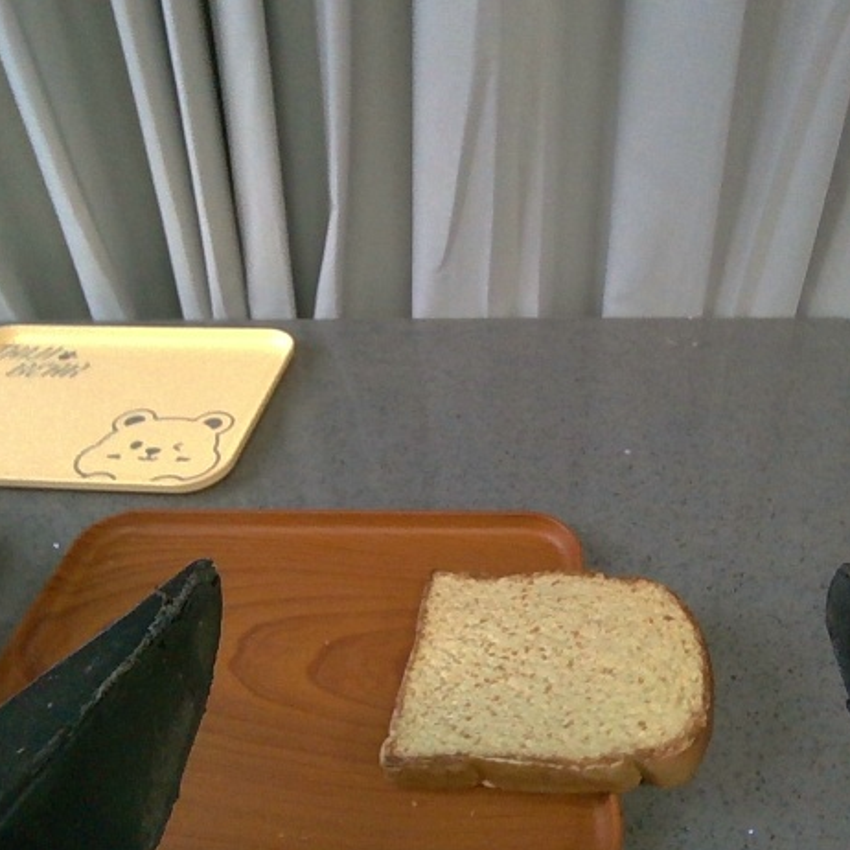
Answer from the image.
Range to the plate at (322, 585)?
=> Roughly 16.7 inches from the viewpoint.
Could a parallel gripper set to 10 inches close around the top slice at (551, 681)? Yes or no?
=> Yes
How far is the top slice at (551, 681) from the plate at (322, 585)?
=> Just about 5.9 inches.
